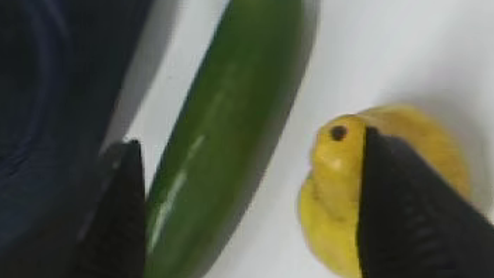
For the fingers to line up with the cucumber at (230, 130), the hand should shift eight millimetres to the left.
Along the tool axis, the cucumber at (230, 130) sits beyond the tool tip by one hundred eighty-five millimetres.
